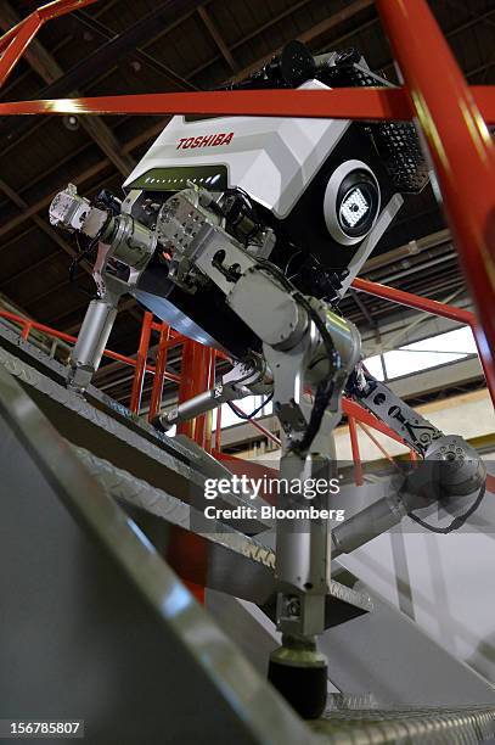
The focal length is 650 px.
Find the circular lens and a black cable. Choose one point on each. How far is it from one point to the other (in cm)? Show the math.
Circular lens: at (356, 203), depth ~ 115.1 cm
Black cable: at (455, 520), depth ~ 125.5 cm
Offset across the image ~ 61.5 cm
Depth offset = 125.5 - 115.1 = 10.4 cm
Total distance = sqrt(offset across the image**2 + depth offset**2) = sqrt(61.5**2 + 10.4**2) = 62.4 cm
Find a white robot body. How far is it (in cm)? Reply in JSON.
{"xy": [243, 153], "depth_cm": 111.9}
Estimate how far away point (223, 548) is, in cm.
77.0
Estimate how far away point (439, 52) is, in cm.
66.6
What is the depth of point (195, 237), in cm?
99.3
